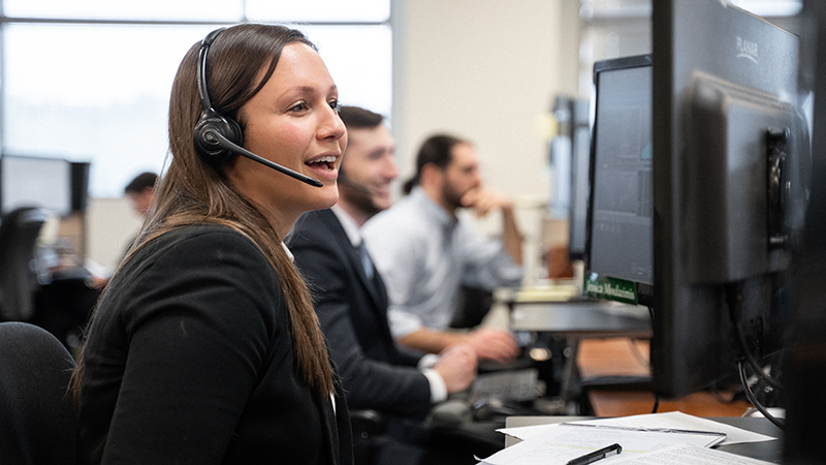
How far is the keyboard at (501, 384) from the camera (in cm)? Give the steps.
Edge pixels: (470, 390), (538, 383)
True span ≈ 19.5 cm
Apparent span = √((538 - 470)² + (390 - 383)²) = 68 px
Focal length ≈ 700 px
Distance = focal length · true span / apparent span = 700 · 19.5 / 68 = 200.7 cm
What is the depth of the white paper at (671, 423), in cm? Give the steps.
Edge pixels: (568, 422), (775, 438)
True span ≈ 28.4 cm
Apparent span = √((775 - 568)² + (438 - 422)²) = 208 px
Distance = focal length · true span / apparent span = 700 · 28.4 / 208 = 95.6 cm
